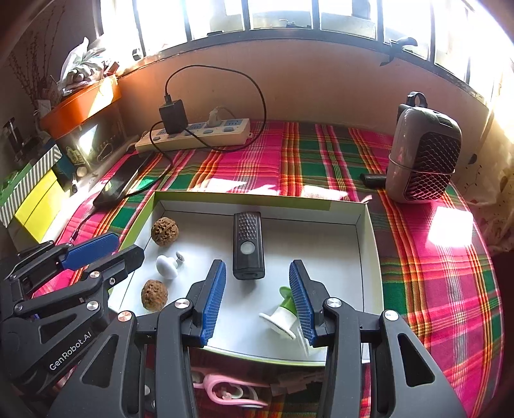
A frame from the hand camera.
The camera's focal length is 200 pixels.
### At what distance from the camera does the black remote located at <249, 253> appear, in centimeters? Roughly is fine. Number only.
17

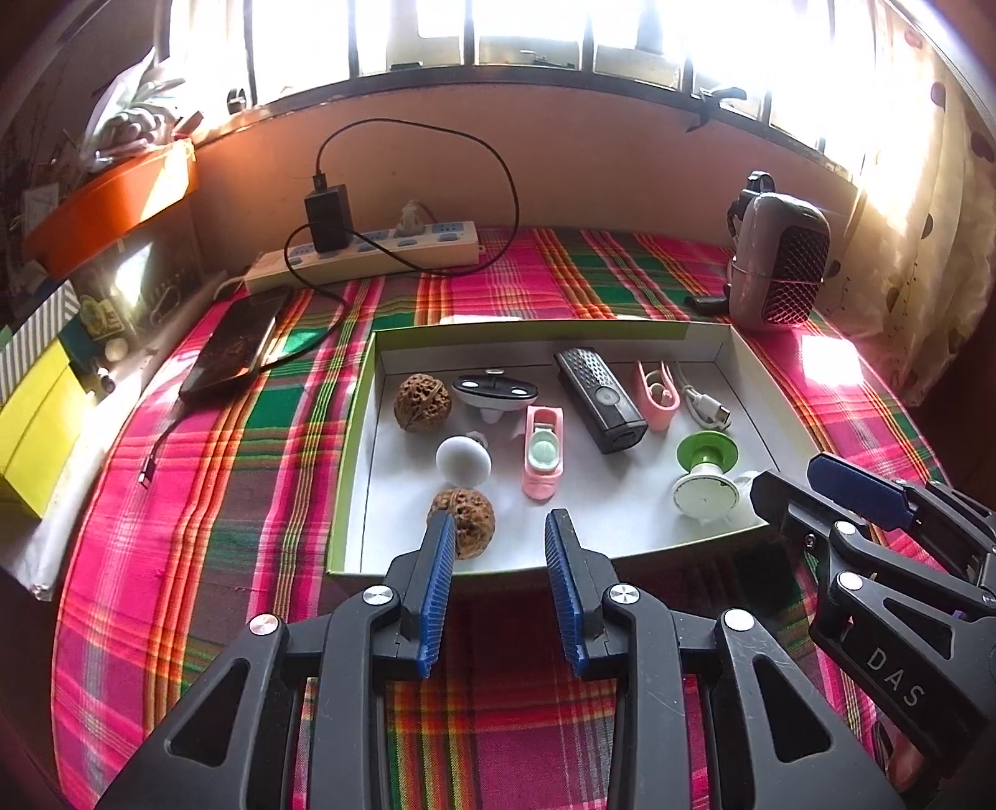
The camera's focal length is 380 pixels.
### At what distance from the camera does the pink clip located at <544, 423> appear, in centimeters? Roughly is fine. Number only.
20

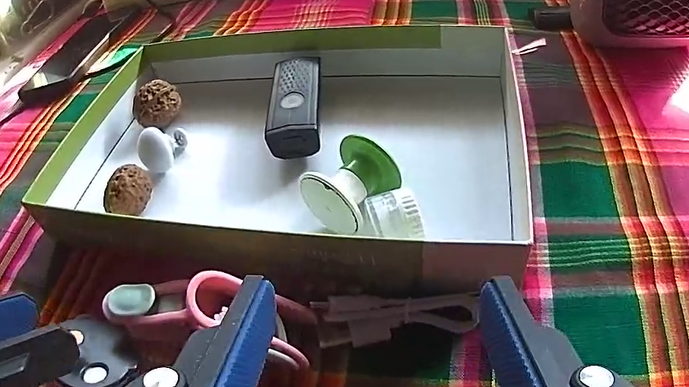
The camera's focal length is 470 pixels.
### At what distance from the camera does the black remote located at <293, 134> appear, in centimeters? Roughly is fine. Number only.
23

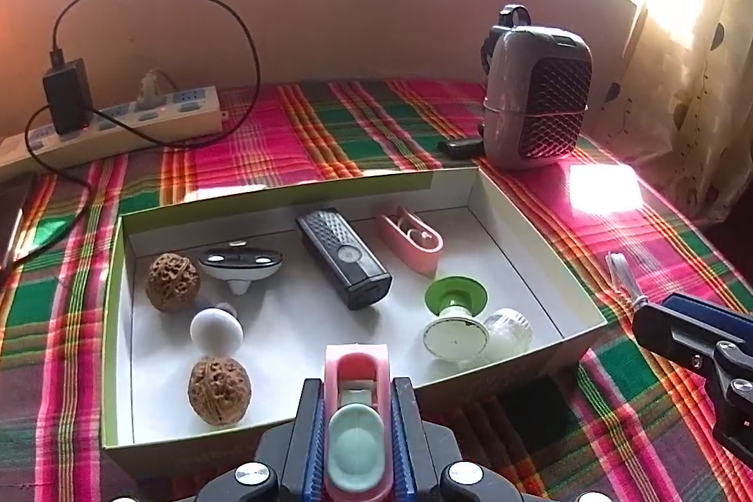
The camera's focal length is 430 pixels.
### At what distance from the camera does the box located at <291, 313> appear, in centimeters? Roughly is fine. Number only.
23

